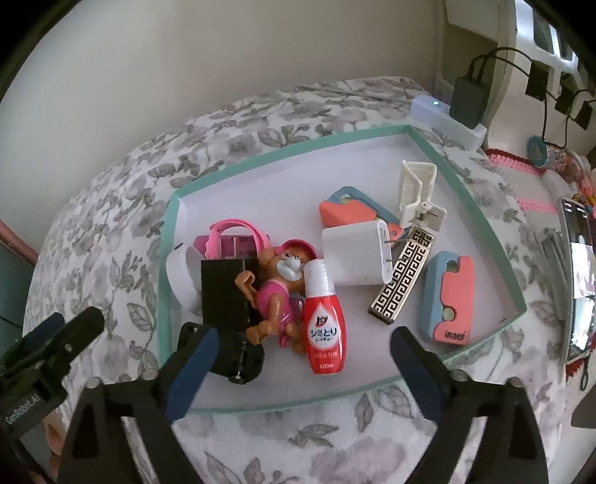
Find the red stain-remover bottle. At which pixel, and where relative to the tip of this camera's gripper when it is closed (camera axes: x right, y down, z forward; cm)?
(323, 324), offset (1.2, 0.1, 0.6)

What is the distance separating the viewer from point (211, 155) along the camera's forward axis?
28.6 centimetres

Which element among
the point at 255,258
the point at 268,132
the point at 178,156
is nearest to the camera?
the point at 255,258

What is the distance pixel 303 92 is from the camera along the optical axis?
1.099 ft

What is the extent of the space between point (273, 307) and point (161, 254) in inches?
5.32

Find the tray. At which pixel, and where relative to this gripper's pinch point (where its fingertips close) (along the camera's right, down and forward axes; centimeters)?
(488,238), offset (15.6, -5.7, 1.7)

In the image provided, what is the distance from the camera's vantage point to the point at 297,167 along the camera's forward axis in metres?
0.237

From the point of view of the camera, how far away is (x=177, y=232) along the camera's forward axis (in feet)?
0.724

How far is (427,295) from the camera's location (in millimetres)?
146

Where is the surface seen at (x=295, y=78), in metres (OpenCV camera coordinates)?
(-0.013, -0.382, 0.362)

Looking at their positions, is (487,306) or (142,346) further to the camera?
(142,346)

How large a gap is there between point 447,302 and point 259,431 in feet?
0.549

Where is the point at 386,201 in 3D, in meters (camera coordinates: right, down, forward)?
(0.079, -0.057, 0.200)

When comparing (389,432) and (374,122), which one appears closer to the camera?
(389,432)

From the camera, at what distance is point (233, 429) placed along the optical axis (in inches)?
5.55

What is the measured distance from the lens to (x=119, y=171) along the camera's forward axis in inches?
15.16

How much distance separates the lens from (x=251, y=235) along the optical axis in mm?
193

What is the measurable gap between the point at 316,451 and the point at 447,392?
0.122 metres

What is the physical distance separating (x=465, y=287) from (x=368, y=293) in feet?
0.246
